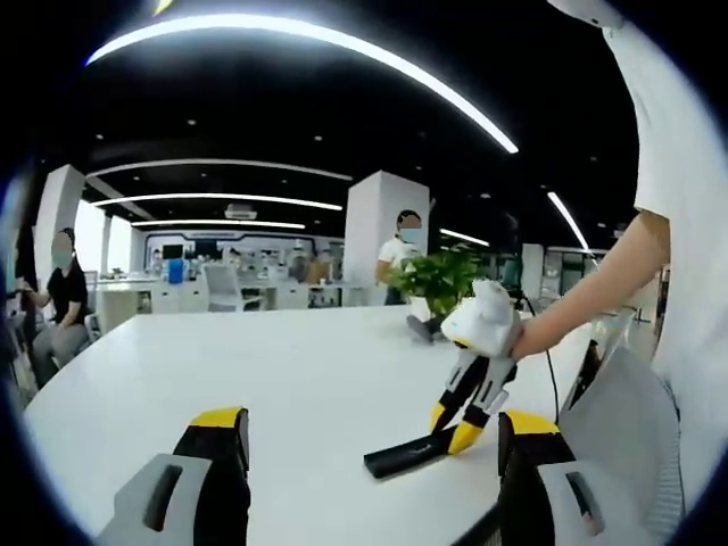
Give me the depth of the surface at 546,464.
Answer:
Depth: 5.0 centimeters.
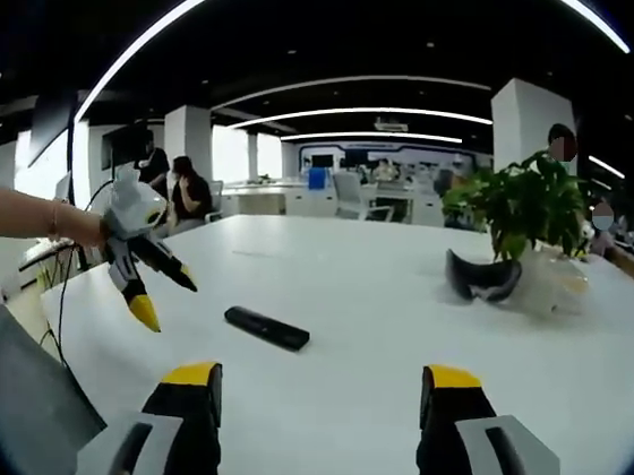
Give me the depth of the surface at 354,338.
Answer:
Depth: 32.1 centimeters.
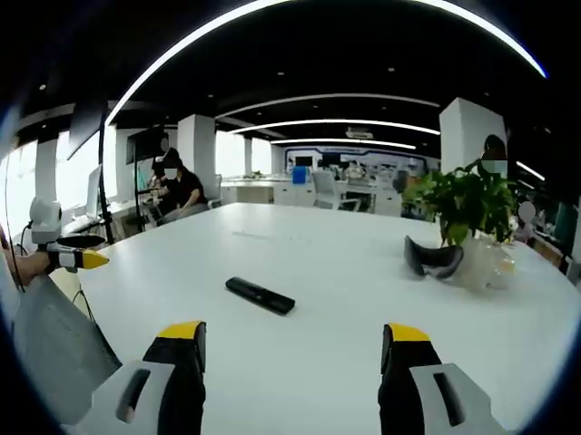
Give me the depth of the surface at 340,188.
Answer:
Depth: 261.8 centimeters.
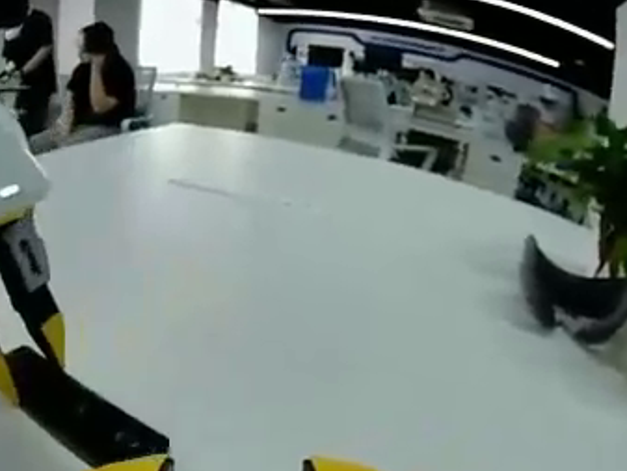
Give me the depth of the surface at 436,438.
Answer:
Depth: 24.9 centimeters.
